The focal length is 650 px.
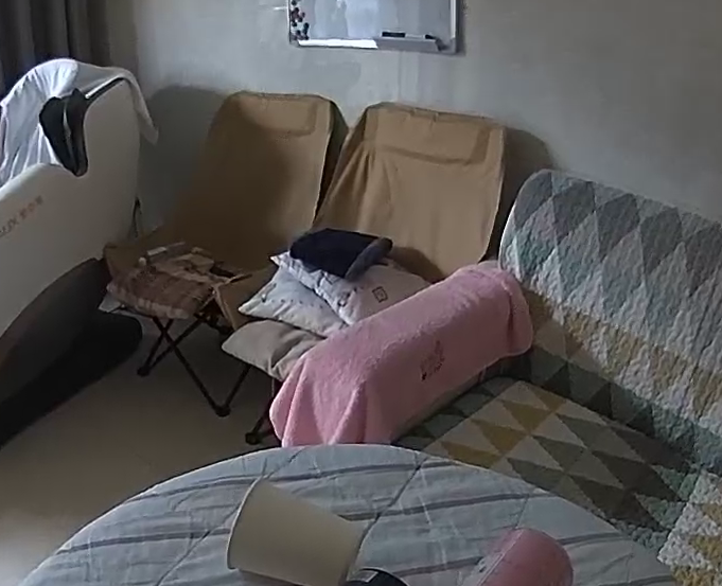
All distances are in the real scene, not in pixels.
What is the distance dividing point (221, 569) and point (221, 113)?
1.974m

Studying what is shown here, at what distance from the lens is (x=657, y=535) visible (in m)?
1.008

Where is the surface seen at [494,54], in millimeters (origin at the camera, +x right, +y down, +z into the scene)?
(355, -632, 1611)

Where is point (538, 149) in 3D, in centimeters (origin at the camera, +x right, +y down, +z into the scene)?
(45.3, -37.8, 161.3)

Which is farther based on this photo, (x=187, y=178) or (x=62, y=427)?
(x=187, y=178)

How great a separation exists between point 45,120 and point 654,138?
5.495 feet

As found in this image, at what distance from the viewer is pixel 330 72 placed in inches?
76.84

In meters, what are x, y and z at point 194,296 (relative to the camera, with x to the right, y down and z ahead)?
(-0.458, 0.002, 1.776)

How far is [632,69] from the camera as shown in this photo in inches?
55.12

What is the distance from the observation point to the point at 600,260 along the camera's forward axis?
1.373 meters

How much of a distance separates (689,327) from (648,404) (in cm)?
18.8

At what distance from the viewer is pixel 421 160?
174.2cm

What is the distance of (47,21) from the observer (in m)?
2.384

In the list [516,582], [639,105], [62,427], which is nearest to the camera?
[516,582]

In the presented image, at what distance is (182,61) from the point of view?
2.333 meters

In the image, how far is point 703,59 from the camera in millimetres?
1286

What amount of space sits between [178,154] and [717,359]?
2.042 m

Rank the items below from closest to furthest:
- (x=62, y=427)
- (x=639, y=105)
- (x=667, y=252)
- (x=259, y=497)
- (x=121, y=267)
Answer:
(x=259, y=497) → (x=667, y=252) → (x=639, y=105) → (x=62, y=427) → (x=121, y=267)

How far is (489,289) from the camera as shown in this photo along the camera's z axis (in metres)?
1.398

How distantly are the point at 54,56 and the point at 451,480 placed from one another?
8.538ft

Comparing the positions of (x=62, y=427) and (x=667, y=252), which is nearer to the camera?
(x=667, y=252)

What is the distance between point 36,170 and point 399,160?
1.028 metres
